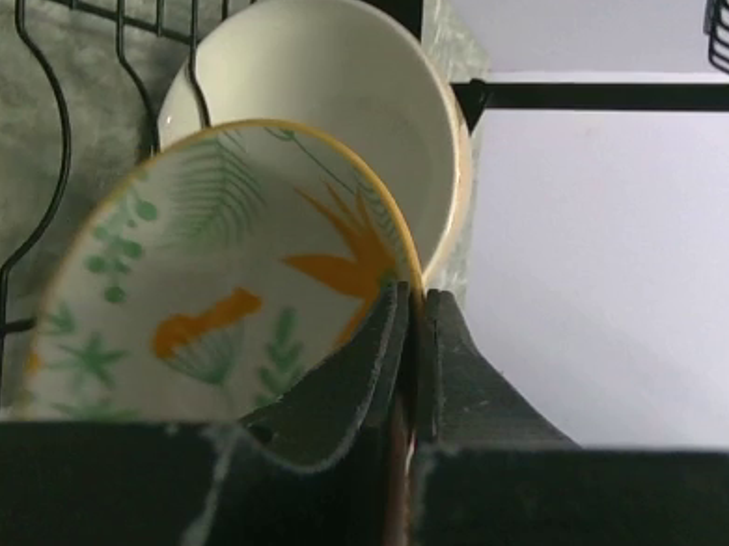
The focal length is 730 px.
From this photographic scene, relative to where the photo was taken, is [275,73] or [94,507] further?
[275,73]

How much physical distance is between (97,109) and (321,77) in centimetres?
7.6

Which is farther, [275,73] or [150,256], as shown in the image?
[275,73]

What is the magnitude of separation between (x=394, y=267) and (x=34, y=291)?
0.414 feet

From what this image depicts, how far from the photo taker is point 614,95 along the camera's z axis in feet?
0.95

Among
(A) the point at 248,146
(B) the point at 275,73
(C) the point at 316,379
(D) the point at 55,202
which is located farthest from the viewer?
(B) the point at 275,73

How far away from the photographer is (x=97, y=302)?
192 mm

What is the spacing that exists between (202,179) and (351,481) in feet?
0.45

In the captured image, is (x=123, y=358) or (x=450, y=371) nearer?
(x=450, y=371)

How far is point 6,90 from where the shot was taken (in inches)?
8.64

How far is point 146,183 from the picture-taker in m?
0.19

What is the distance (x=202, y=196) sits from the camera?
186 mm

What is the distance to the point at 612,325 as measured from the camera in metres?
0.68

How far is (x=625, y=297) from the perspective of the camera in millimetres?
677

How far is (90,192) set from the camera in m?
0.25

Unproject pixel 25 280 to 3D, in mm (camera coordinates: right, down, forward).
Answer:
(-101, 2, 232)

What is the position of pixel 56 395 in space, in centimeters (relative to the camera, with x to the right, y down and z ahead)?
(-7.3, 2.9, 18.6)

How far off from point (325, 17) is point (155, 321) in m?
0.12

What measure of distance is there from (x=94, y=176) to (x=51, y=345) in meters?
0.09

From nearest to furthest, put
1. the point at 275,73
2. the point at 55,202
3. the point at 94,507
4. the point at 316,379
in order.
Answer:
the point at 94,507
the point at 316,379
the point at 55,202
the point at 275,73

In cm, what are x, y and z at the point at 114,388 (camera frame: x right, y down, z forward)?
(-6.1, 2.8, 19.0)

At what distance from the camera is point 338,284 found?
181 mm

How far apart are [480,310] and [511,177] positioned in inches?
5.41
